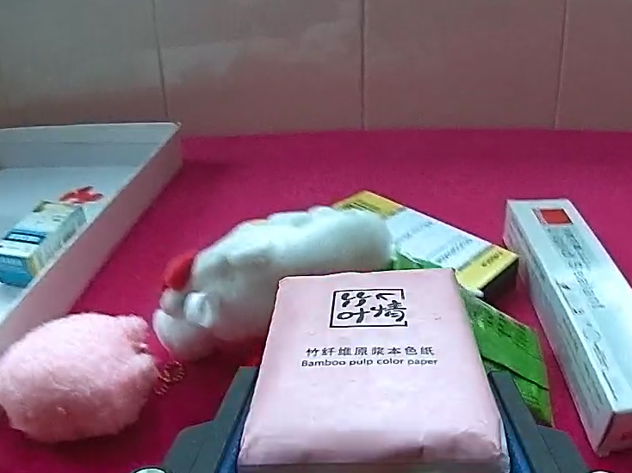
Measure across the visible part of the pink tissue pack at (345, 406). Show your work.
Physical size ≈ 4.7 cm
Edges: (249, 408), (496, 403)
Apparent size = √((496 − 249)² + (408 − 403)²) = 247 px
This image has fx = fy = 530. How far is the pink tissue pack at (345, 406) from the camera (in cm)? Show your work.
Depth = focal length × physical size / apparent size = 530 × 4.7 / 247 = 10.1 cm
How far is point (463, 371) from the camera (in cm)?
10.3
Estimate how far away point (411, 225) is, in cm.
30.9
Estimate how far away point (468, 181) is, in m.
0.412
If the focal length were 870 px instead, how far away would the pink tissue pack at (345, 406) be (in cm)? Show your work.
Depth = focal length × physical size / apparent size = 870 × 4.7 / 247 = 16.6 cm
